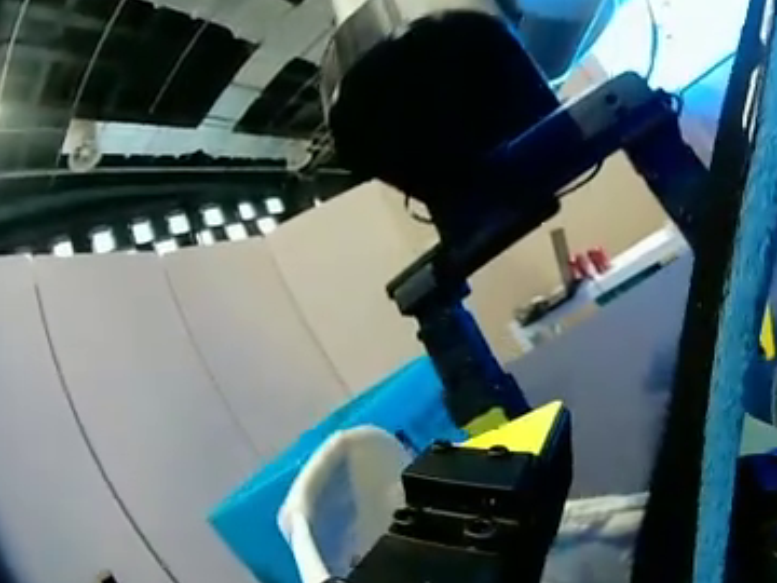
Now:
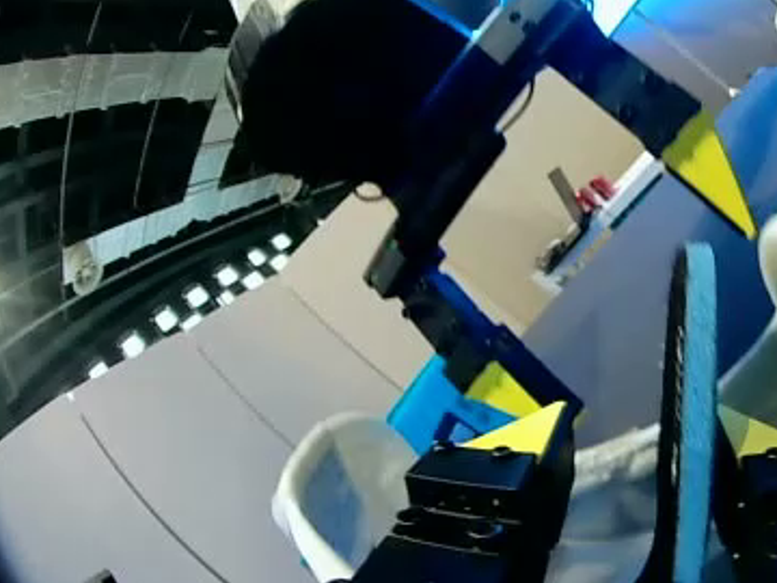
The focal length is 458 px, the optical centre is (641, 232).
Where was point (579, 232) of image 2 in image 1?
[565, 295]
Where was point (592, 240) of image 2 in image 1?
[575, 308]
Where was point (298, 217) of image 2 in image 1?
[298, 189]
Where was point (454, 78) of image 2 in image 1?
[536, 136]
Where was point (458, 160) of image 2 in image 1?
[511, 211]
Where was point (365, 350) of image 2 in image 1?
[325, 341]
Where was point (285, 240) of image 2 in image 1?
[279, 206]
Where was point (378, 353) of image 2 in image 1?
[338, 350]
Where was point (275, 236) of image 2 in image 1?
[270, 198]
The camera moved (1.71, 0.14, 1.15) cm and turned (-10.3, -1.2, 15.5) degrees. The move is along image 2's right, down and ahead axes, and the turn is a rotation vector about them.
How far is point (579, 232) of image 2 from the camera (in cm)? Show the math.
Same point in image 1: (565, 295)
Lens distortion: small
Corrected for the turn = (565, 295) rotated by (10.3, 1.2, -15.5) degrees = (584, 230)
Parallax in x = 584 - 579 = 5 px, too small to triangulate
Depth by eye ≈ 175.7 cm
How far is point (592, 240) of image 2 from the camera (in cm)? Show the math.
Same point in image 1: (575, 308)
Lens distortion: small
Corrected for the turn = (575, 308) rotated by (10.3, 1.2, -15.5) degrees = (597, 239)
Parallax in x = 597 - 592 = 5 px, too small to triangulate
Depth by eye ≈ 173.0 cm
